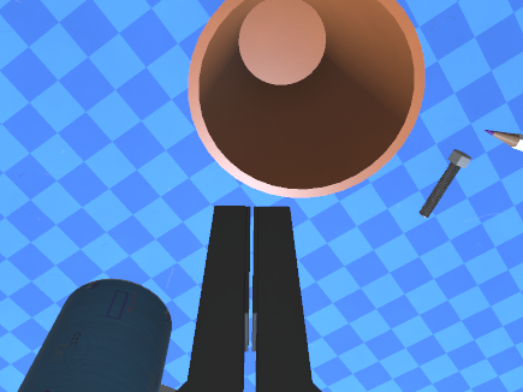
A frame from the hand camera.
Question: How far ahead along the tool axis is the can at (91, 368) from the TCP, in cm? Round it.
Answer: 1 cm ahead.

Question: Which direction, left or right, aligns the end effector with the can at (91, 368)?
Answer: Pretty sure it's left.

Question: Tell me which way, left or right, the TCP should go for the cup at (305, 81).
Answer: That's right.

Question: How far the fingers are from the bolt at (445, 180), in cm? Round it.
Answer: Estimated at 16 cm.

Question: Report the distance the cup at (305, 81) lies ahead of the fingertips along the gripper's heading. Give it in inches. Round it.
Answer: Roughly 4 in.

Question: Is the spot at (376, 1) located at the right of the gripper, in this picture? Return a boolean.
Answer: True

